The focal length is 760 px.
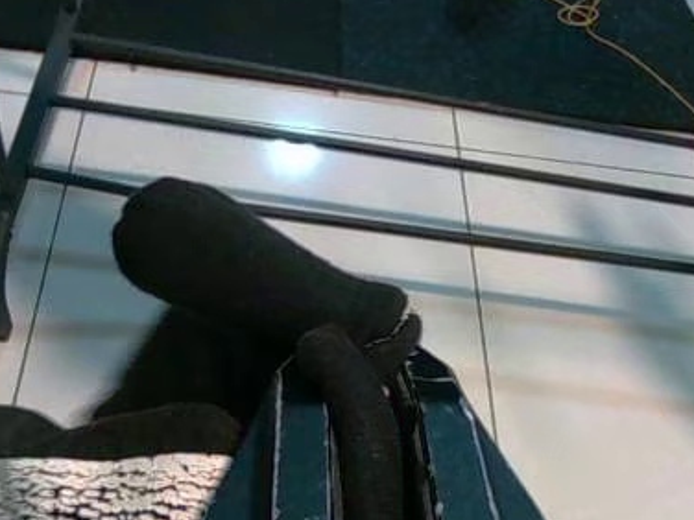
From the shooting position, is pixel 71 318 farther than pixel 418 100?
No

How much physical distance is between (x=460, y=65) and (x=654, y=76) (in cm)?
33.3

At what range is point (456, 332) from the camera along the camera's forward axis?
0.925 metres

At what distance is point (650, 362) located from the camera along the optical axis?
975 millimetres

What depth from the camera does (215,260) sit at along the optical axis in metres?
0.115

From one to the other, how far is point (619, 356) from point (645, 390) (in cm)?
5.1

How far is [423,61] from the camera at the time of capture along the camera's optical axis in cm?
113.5

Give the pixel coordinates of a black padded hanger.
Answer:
[240,266]

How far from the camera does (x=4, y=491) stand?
110 mm

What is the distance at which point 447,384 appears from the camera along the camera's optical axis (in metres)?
0.097

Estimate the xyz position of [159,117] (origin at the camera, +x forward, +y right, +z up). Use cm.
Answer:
(96.1, -24.6, 18.8)

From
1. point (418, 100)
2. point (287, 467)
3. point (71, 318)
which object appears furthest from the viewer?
point (418, 100)

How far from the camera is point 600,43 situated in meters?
1.241

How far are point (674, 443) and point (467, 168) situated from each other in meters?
0.433

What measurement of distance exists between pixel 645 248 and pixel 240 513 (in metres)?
1.072

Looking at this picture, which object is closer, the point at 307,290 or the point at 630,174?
the point at 307,290

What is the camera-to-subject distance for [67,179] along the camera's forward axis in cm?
83.8

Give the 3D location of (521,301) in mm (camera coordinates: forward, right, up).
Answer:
(972, 223, -53)
